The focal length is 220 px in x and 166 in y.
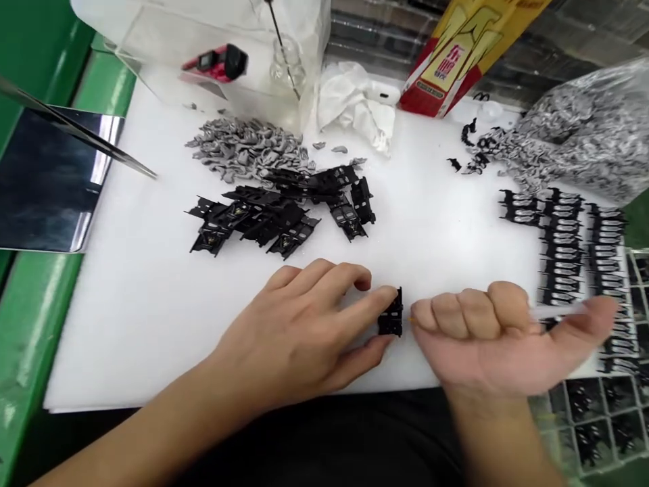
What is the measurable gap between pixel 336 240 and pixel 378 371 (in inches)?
6.47

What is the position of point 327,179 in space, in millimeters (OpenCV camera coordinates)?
(3, -74, 189)

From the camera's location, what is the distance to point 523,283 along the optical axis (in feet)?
0.725

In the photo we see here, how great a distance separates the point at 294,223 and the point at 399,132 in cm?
18.5

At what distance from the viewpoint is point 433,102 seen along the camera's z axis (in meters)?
0.224

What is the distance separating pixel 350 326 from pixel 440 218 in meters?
0.178

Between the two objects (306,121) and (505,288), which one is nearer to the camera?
(505,288)

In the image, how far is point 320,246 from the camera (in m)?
0.213

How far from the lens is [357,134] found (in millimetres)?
228

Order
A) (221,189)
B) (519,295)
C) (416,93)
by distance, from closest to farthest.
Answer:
(519,295) < (221,189) < (416,93)

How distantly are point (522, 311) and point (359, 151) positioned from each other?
0.768ft

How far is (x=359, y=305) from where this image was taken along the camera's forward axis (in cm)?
15.2

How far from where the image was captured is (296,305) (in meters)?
0.151

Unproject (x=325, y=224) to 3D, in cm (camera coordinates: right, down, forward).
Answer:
(0.2, -2.5, 21.6)

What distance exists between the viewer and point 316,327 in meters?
0.138

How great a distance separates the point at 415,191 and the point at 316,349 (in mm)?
215

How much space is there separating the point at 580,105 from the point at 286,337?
44.7cm

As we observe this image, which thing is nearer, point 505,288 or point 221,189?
point 505,288

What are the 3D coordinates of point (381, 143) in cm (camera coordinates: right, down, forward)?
(6.1, -13.9, 22.0)

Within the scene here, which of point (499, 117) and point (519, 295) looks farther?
point (499, 117)

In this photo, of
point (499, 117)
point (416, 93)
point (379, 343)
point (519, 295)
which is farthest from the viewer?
point (499, 117)

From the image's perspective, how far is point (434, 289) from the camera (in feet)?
0.689

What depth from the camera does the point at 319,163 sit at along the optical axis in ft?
0.714
